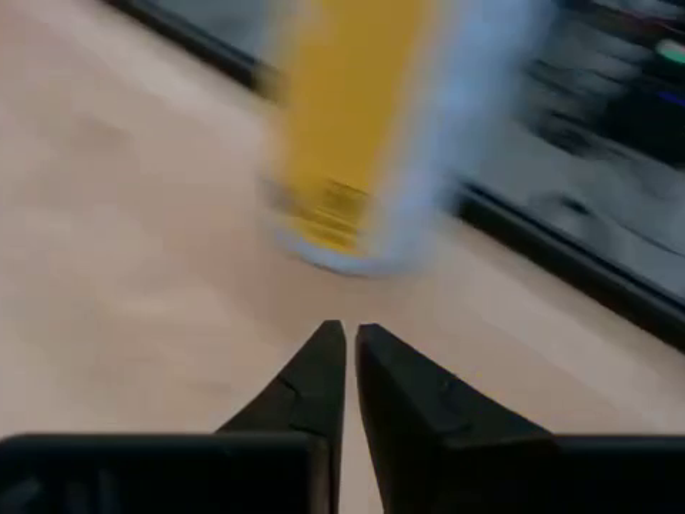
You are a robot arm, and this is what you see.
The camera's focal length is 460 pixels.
Q1. How far off is the yellow cylinder container seen at (364, 130) from whoever took this picture? A rough figure will do.
A1. 21 cm

Q2. Along the viewing direction, how far away is the spot at (151, 384)? A rough figure will do.
A2. 22 cm

Q3. What is the depth value of the spot at (590, 423)? A rough figure will do.
A3. 25 cm

Q4. What depth does the camera see the spot at (477, 297) at? A rough figure will do.
A4. 29 cm

